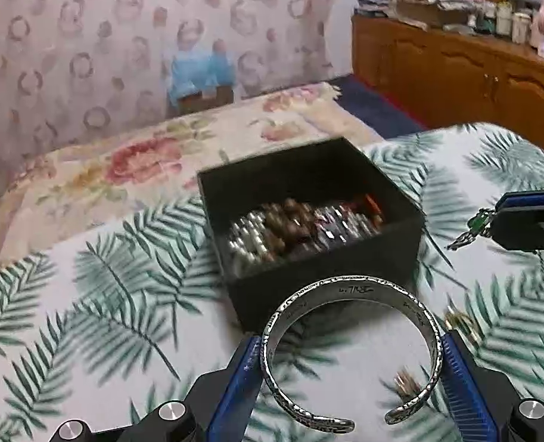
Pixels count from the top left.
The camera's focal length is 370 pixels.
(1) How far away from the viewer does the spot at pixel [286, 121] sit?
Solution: 123 centimetres, roughly.
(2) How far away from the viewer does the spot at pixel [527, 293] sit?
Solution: 21 centimetres, roughly.
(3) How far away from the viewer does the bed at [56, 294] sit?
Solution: 28 centimetres, roughly.
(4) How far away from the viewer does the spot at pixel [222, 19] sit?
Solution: 184 centimetres, roughly.
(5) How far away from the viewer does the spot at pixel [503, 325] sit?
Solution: 20 centimetres, roughly.
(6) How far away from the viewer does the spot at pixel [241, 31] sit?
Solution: 191 centimetres, roughly.
